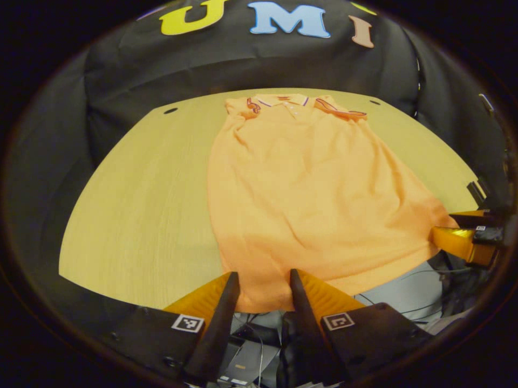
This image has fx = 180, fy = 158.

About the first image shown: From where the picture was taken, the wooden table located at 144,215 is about 0.202 meters away.
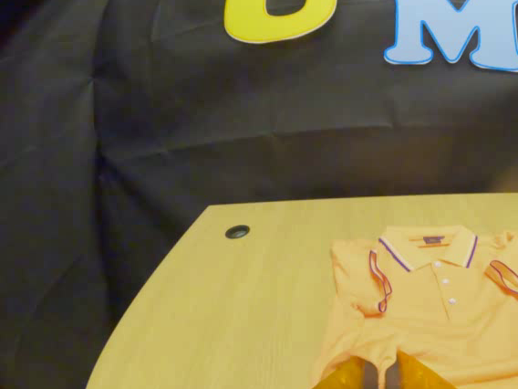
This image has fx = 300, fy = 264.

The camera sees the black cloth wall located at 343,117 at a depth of 0.685 meters.
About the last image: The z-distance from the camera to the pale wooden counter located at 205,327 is 0.393 meters.
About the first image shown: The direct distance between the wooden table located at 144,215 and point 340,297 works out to 0.248 meters.
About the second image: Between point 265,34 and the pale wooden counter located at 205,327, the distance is 0.753 meters.
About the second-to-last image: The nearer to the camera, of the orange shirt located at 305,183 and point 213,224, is point 213,224.
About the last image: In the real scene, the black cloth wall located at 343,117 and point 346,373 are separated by 0.677 meters, point to point.
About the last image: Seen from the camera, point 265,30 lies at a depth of 0.682 meters.
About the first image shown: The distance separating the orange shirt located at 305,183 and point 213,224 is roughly 0.133 meters.
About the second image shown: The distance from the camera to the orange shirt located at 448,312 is 0.293 meters.
